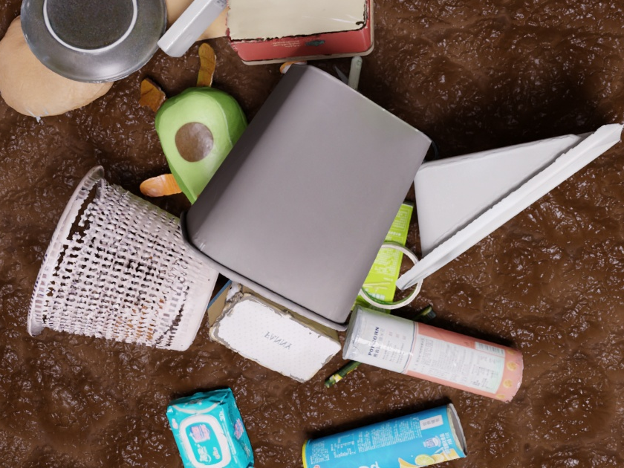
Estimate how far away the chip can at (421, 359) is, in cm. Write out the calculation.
Edges: (347, 331), (521, 378)
Physical size across the view ≈ 22.7 cm
Size in pixels = sqrt((521 - 347)^2 + (378 - 331)^2) = 180 px
Focal length ≈ 680 px
Depth = focal length * physical size / size in pixels = 680 * 22.7 / 180 = 85.8 cm
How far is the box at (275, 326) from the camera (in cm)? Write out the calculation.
Edges: (211, 303), (329, 361)
Physical size across the view ≈ 16.9 cm
Size in pixels = sqrt((329 - 211)^2 + (361 - 303)^2) = 131 px
Depth = focal length * physical size / size in pixels = 680 * 16.9 / 131 = 87.7 cm
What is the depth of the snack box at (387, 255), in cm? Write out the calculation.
Edges: (411, 203), (363, 306)
Physical size across the view ≈ 14.7 cm
Size in pixels = sqrt((411 - 363)^2 + (306 - 203)^2) = 114 px
Depth = focal length * physical size / size in pixels = 680 * 14.7 / 114 = 87.7 cm
